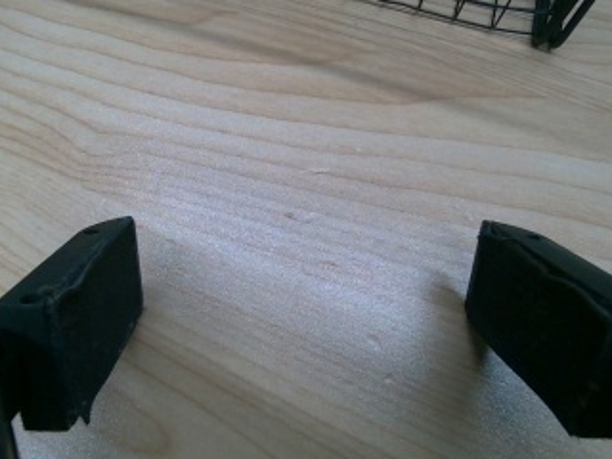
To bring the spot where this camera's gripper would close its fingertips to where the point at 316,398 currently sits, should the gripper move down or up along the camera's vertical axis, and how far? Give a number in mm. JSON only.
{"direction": "down", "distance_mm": 31}

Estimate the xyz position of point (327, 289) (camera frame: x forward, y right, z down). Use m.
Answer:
(0.104, 0.005, 0.015)

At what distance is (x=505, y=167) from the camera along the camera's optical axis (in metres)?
0.126

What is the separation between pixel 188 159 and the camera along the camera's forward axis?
0.118m

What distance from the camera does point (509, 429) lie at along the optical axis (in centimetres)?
9.3

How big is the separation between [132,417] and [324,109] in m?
0.099

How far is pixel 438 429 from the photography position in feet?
0.301

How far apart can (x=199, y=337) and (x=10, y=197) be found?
0.068 meters

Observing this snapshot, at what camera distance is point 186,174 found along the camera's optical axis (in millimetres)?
116

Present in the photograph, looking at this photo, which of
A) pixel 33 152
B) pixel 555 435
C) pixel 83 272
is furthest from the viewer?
pixel 33 152

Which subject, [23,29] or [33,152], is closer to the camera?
[33,152]

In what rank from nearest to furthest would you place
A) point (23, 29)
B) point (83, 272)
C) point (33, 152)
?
point (83, 272) < point (33, 152) < point (23, 29)

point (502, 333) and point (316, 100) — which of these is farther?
point (316, 100)

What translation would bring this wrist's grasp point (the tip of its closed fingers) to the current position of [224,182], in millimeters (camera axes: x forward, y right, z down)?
(3, -22, -20)

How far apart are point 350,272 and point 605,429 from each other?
0.056m

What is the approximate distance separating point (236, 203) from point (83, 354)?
5.9cm

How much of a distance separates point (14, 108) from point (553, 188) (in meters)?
0.164

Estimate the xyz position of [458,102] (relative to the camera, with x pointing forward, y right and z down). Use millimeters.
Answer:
(136, 48, -40)

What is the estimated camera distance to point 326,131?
4.99 inches

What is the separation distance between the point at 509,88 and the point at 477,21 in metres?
0.033

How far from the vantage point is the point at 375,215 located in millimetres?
115

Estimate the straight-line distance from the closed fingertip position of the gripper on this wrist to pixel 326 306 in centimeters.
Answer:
1.7

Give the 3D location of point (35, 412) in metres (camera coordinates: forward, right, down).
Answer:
(0.061, -0.042, 0.029)

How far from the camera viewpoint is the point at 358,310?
4.03 inches

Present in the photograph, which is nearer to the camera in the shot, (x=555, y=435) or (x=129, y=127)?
(x=555, y=435)

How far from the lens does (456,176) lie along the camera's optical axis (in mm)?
123

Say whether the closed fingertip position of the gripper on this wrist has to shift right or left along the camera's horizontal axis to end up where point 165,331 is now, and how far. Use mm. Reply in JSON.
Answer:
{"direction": "left", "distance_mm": 32}
